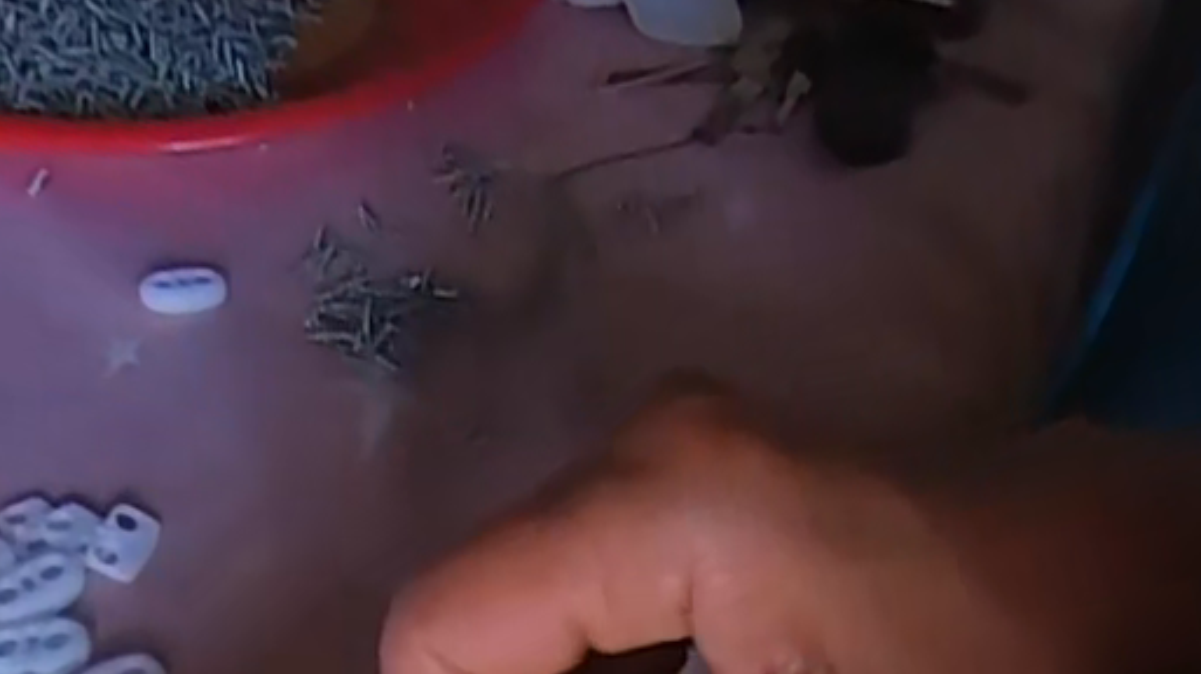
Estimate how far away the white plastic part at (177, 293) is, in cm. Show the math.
Opposite edges: (138, 295), (227, 285)
Real span ≈ 2.5 cm
Span in pixels = √((227 - 138)² + (295 - 285)²) = 90 px
Focal length ≈ 1400 px
Depth = focal length · real span / span in pixels = 1400 · 2.5 / 90 = 38.9 cm
